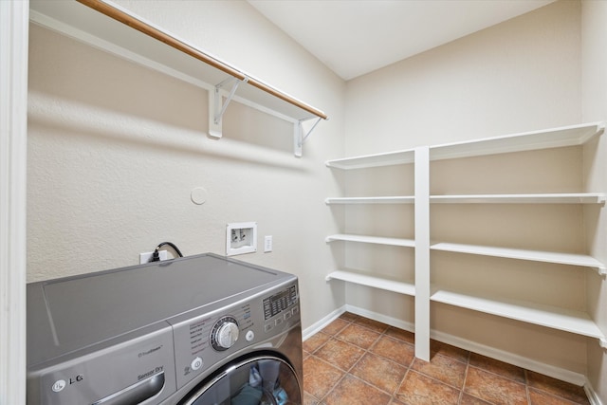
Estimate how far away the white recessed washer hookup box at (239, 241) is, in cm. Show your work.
Edge pixels: (241, 222), (241, 254)
Actual size ~ 21.0 cm
Apparent size = 254 - 222 = 32 px
Focal length ~ 240 px
Distance = focal length * actual size / apparent size = 240 * 21.0 / 32 = 157.5 cm
